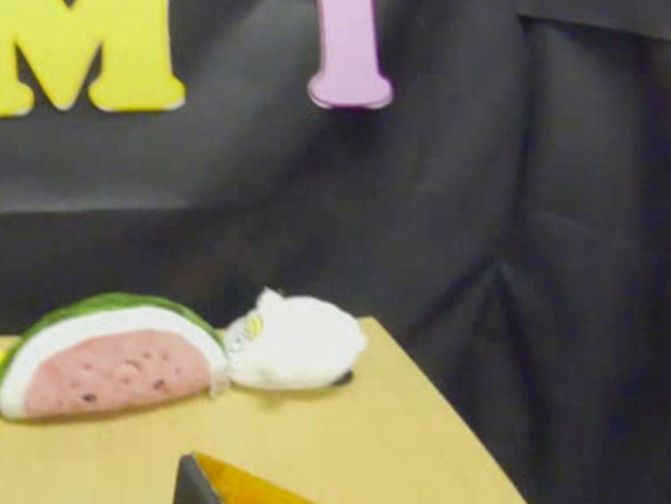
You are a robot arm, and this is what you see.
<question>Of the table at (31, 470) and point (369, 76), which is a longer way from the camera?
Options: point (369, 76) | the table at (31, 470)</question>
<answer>point (369, 76)</answer>
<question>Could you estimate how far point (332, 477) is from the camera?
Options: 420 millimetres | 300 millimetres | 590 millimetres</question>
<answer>590 millimetres</answer>
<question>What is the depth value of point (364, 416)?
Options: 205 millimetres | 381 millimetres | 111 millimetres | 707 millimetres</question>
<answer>707 millimetres</answer>
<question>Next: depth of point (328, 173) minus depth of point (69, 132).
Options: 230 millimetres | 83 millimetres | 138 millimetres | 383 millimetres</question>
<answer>230 millimetres</answer>
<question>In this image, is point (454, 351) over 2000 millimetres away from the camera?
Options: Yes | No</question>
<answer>No</answer>
